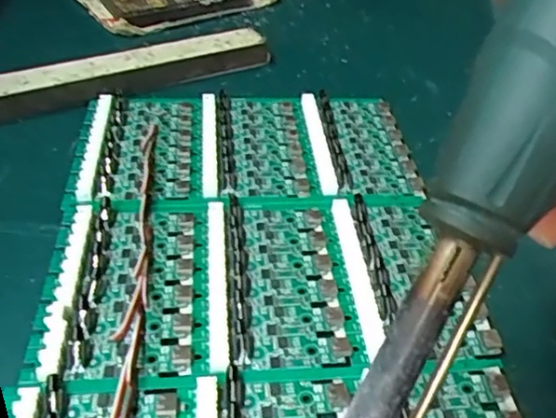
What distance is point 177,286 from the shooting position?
263 millimetres

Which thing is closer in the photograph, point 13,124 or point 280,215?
point 280,215

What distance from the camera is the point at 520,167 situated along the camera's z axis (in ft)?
0.48

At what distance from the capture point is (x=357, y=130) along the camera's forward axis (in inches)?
14.46

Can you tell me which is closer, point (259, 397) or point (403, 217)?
point (259, 397)

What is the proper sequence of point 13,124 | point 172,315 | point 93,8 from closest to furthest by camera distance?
point 172,315, point 13,124, point 93,8

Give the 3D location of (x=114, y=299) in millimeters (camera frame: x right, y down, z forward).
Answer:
(-70, 39, 257)

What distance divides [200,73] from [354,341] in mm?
234

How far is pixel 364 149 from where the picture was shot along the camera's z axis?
0.35 metres

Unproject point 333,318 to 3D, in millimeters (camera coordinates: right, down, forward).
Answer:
(24, 46, 254)

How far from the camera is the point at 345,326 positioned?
252 millimetres

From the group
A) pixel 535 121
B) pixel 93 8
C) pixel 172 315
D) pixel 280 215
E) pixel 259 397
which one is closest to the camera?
pixel 535 121

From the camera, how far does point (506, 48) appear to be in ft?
0.51

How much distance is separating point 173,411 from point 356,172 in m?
0.17

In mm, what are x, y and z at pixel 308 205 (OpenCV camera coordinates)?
(16, -2, 311)

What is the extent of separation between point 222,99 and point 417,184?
13.6cm

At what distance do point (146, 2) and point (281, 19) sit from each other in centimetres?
11.0

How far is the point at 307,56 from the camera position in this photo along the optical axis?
0.45 meters

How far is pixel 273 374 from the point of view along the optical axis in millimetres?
232

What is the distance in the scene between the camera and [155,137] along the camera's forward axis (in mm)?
351

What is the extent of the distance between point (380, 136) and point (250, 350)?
0.18 meters

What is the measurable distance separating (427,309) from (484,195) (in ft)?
0.11

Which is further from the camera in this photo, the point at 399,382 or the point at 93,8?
the point at 93,8
